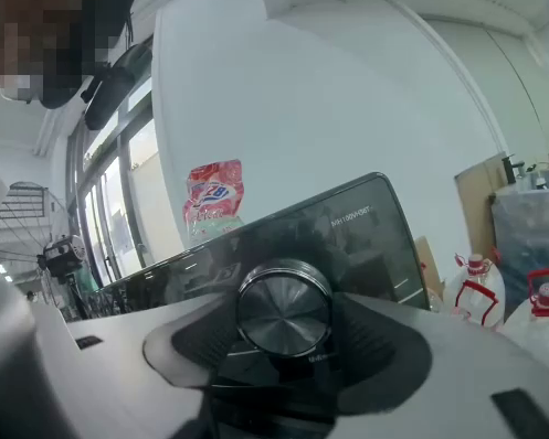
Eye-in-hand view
<question>What's the distance from my viewpoint to the dial at [284, 308]? Measure in centimetres. Return JSON.</question>
<answer>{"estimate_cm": 9.9}</answer>
<question>How much is the distance from point [149, 82] to point [283, 162]? Measure in centimetres. Return JSON.</question>
<answer>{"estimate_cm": 236.9}</answer>
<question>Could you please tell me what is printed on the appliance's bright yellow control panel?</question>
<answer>The panel is black, not yellow.</answer>
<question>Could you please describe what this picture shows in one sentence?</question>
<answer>A gripper with two dark pads is at a round metallic knob on an appliance's glossy black control panel, in a white-walled room with tall windows on the left and a red packet behind the panel.</answer>
<question>Which one is more distant from the lens: point [254, 263] or point [253, 308]? Return JSON.</question>
<answer>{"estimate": "point [254, 263]"}</answer>
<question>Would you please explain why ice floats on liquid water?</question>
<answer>Ice floats because it is less dense than liquid water.</answer>
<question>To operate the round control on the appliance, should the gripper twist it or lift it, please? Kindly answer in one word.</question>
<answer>Twist</answer>
